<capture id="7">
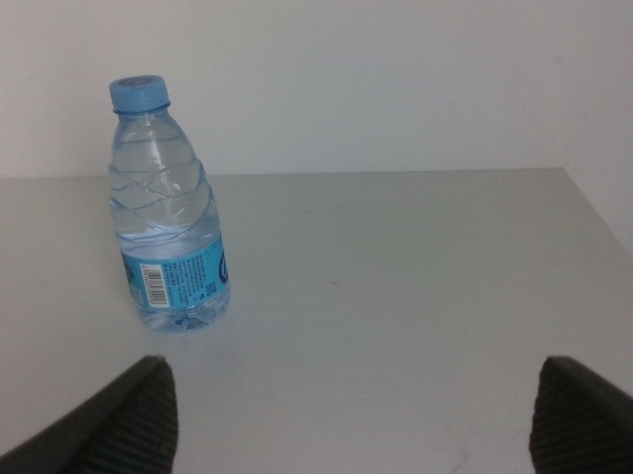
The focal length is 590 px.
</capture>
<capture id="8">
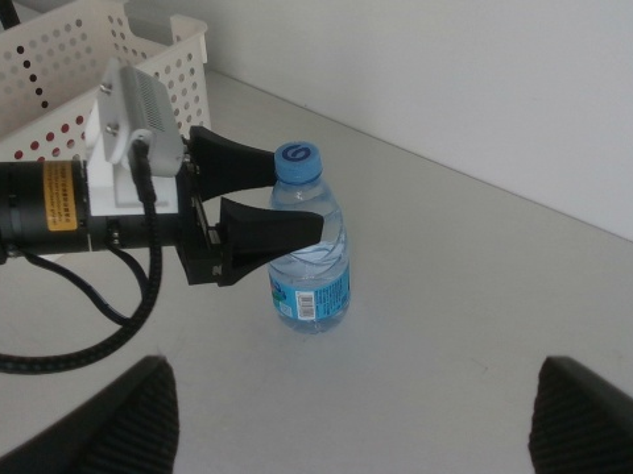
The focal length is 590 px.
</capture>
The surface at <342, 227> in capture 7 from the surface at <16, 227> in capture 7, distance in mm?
311 mm
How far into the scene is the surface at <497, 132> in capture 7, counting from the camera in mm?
607 mm
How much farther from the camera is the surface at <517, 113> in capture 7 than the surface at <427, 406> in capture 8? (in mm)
157 mm
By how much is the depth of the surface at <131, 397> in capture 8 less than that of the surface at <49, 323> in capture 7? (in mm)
329 mm
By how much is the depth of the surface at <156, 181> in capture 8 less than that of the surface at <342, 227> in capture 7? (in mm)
218 mm
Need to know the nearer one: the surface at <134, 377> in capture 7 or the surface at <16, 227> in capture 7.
the surface at <134, 377> in capture 7
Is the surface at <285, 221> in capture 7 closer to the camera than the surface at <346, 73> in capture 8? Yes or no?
yes
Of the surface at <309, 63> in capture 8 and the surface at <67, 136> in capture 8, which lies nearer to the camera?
the surface at <67, 136> in capture 8
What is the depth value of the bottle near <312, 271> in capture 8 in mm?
439 mm
